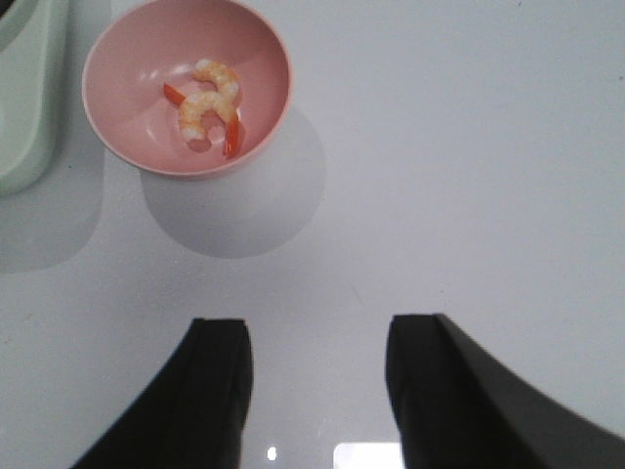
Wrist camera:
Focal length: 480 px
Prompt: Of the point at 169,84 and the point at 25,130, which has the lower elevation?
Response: point at 169,84

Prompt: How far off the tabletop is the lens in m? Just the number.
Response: 0.339

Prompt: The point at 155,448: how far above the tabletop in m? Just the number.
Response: 0.259

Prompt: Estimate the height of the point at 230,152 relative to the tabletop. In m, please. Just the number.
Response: 0.017

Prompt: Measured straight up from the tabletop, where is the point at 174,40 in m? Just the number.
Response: 0.034

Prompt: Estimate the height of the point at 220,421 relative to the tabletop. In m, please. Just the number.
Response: 0.254

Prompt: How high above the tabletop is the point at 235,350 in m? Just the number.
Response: 0.237

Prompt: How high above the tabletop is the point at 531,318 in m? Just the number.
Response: 0.000

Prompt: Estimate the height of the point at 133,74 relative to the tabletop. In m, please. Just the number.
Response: 0.033

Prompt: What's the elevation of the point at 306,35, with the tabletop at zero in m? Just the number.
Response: 0.000

